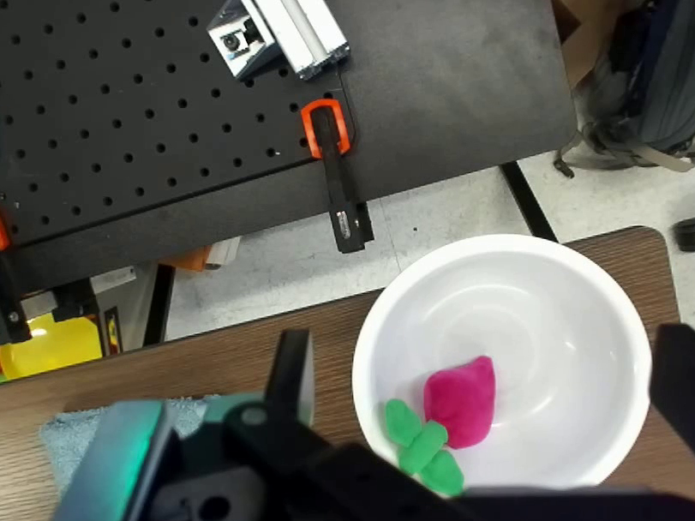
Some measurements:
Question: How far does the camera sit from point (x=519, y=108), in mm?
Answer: 465 mm

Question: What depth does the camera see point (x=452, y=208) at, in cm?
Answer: 122.5 cm

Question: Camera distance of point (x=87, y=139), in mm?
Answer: 499 mm

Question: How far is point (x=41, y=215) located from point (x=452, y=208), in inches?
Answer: 33.3 in

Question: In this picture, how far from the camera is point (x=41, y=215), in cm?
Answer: 51.1 cm

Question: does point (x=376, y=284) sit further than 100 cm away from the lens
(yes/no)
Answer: yes

